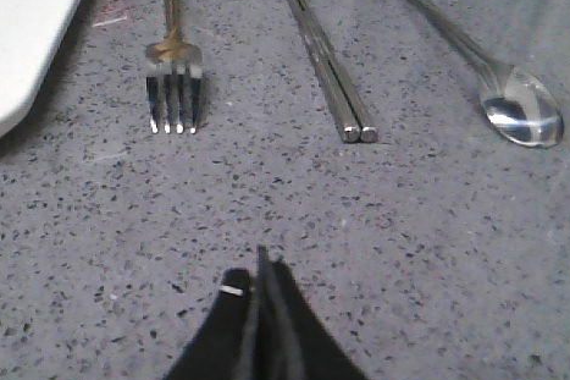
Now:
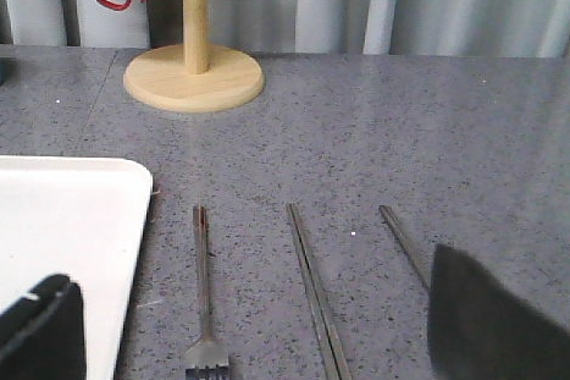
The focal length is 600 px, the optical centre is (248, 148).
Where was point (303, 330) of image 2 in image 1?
[296, 60]
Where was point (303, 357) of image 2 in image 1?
[296, 80]
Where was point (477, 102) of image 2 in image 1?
out of view
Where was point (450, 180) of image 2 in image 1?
out of view
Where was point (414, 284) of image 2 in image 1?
[430, 34]
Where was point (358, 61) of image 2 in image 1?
out of view
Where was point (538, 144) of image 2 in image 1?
out of view
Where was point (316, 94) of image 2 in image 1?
out of view
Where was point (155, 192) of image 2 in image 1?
out of view
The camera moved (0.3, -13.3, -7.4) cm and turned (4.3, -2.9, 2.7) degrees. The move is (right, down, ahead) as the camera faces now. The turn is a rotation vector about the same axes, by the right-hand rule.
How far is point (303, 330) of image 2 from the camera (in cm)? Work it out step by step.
Same point in image 1: (296, 60)
Lens distortion: small
Corrected for the turn = (296, 60) rotated by (-4.3, 2.9, -2.7) degrees = (323, 102)
Parallax in y = 102 − 330 = -228 px
Pixels from centre = 102 − 148 = -46 px
Depth = (focal length × move down − pixels from centre × move ahead) ÷ parallax = (600 × (-13.3) − (-46) × (-7.4)) ÷ (-228) = (-7980 − 340.4) ÷ (-228) = -8320.4 ÷ (-228) = 36.5 cm
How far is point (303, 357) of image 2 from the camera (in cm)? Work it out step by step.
Same point in image 1: (296, 80)
Lens distortion: small
Corrected for the turn = (296, 80) rotated by (-4.3, 2.9, -2.7) degrees = (324, 122)
Parallax in y = 122 − 357 = -235 px
Pixels from centre = 122 − 148 = -26 px
Depth = (focal length × move down − pixels from centre × move ahead) ÷ parallax = (600 × (-13.3) − (-26) × (-7.4)) ÷ (-235) = (-7980 − 192.4) ÷ (-235) = -8172.4 ÷ (-235) = 34.8 cm
